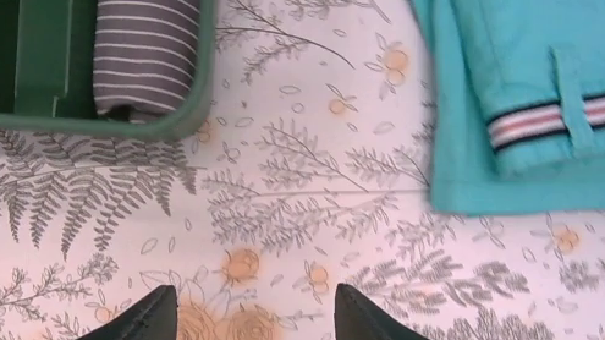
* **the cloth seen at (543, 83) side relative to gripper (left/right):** right
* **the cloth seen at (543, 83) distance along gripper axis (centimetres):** 13
